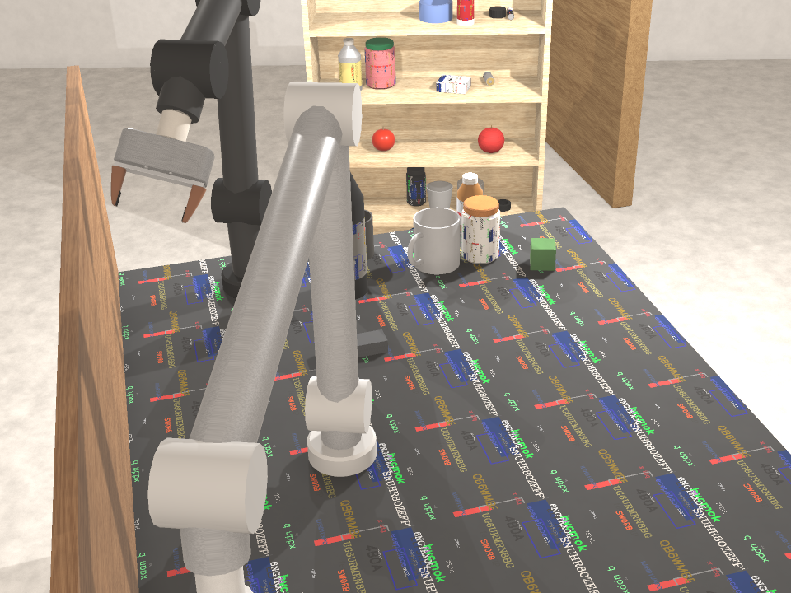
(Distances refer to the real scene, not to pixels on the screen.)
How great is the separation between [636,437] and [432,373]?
0.340 metres

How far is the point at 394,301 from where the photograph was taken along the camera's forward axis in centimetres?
186.0

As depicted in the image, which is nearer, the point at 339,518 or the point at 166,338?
the point at 339,518

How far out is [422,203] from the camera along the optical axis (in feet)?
10.549

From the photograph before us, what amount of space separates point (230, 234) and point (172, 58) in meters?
0.459

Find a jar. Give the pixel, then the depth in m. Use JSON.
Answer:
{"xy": [480, 230], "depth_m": 1.922}

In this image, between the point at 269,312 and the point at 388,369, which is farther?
the point at 388,369

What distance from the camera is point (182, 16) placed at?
16.265ft

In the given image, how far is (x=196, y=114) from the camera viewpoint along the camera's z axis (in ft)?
4.762

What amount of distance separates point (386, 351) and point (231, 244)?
360mm

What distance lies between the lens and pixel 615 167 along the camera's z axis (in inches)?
140.12

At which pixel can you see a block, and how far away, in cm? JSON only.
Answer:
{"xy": [542, 254], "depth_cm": 191.9}

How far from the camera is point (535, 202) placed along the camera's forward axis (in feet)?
10.293

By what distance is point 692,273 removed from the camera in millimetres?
3247

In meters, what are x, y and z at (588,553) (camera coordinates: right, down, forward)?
(0.246, 0.328, 1.321)

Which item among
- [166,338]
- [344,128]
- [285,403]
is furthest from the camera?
[166,338]

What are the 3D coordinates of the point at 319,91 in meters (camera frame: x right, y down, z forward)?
(-0.090, -0.243, 1.226)

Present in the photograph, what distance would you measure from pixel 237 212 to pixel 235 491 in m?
1.011

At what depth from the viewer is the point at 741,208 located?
11.860 ft
